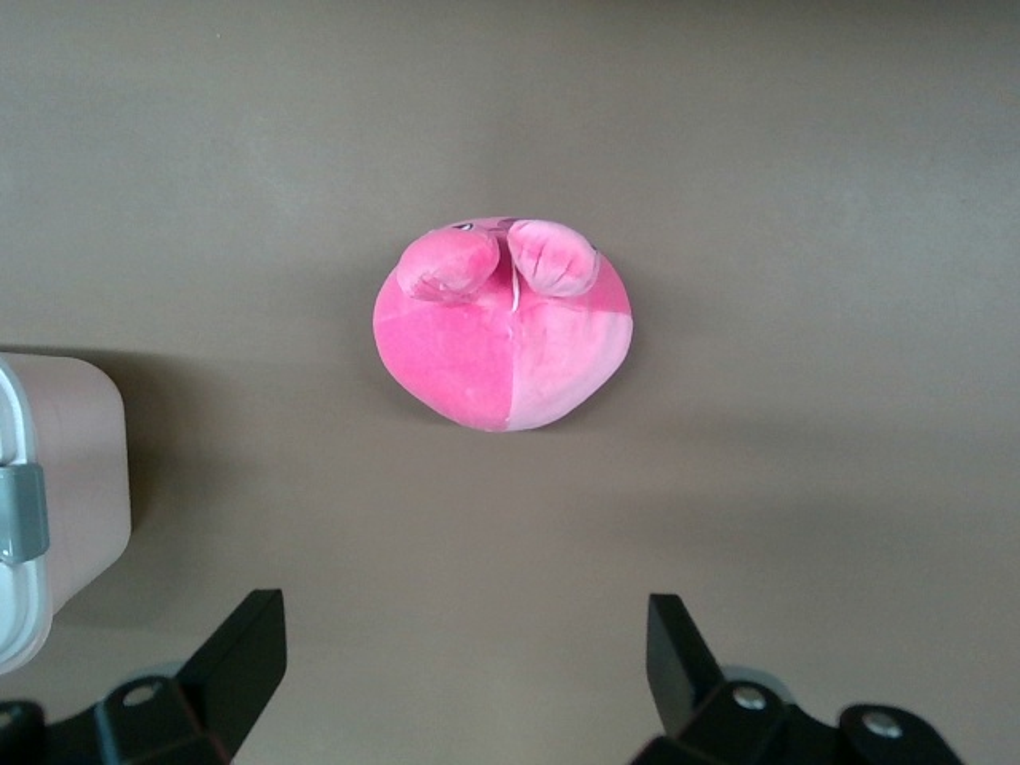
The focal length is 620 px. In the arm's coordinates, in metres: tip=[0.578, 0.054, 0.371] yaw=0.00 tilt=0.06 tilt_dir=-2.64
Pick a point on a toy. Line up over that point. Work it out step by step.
Toy: pixel (504, 322)
Going straight down, the gripper lands at: (512, 421)
Offset right in the picture ≈ -0.003 m
Offset up in the picture ≈ 0.066 m
Picture right, in the arm's axes = (cos(yaw), sin(yaw)) = (cos(0.00), sin(0.00)) = (1.000, 0.000)
Picture up, in the arm's axes = (-sin(yaw), cos(yaw)) = (0.000, 1.000)
Move = offset right · picture right + offset up · picture up = -0.003 · (1.000, 0.000) + 0.066 · (0.000, 1.000) = (-0.003, 0.066) m
Target = tip + move = (0.578, 0.054) + (-0.003, 0.066) = (0.575, 0.120) m
Length of the move = √((-0.003)² + 0.066²) = 0.066 m
Lined up before the move (within 0.02 m)? 0.066 ≥ 0.02, so no
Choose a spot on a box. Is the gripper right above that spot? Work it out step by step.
Box: pixel (66, 506)
Going straight down, the gripper lands at: (512, 421)
Offset right in the picture ≈ -0.330 m
Offset up in the picture ≈ -0.068 m
Picture right, in the arm's axes = (cos(yaw), sin(yaw)) = (cos(0.00), sin(0.00)) = (1.000, 0.000)
Picture up, in the arm's axes = (-sin(yaw), cos(yaw)) = (0.000, 1.000)
Move = offset right · picture right + offset up · picture up = -0.330 · (1.000, 0.000) + (-0.068) · (0.000, 1.000) = (-0.330, -0.068) m
Target = tip + move = (0.578, 0.054) + (-0.330, -0.068) = (0.248, -0.014) m
Length of the move = √((-0.330)² + (-0.068)²) = 0.337 m
Lined up (within 0.02 m)? 0.337 ≥ 0.02, so no
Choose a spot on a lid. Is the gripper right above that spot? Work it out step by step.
Lid: pixel (26, 604)
Going straight down, the gripper lands at: (512, 421)
Offset right in the picture ≈ -0.332 m
Offset up in the picture ≈ -0.124 m
Picture right, in the arm's axes = (cos(yaw), sin(yaw)) = (cos(0.00), sin(0.00)) = (1.000, 0.000)
Picture up, in the arm's axes = (-sin(yaw), cos(yaw)) = (0.000, 1.000)
Move = offset right · picture right + offset up · picture up = -0.332 · (1.000, 0.000) + (-0.124) · (0.000, 1.000) = (-0.332, -0.124) m
Target = tip + move = (0.578, 0.054) + (-0.332, -0.124) = (0.246, -0.070) m
Length of the move = √((-0.332)² + (-0.124)²) = 0.354 m
Lined up (within 0.02 m)? 0.354 ≥ 0.02, so no
